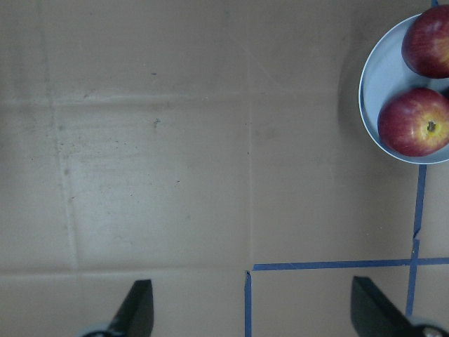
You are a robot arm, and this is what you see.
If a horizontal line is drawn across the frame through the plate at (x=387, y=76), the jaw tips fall below it.
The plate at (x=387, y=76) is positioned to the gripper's right.
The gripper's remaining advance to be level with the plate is 258 mm.
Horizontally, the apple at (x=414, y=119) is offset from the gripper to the right.
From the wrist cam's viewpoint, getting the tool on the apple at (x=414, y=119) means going up.
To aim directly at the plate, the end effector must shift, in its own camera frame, up.
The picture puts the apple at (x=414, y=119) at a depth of 355 mm.
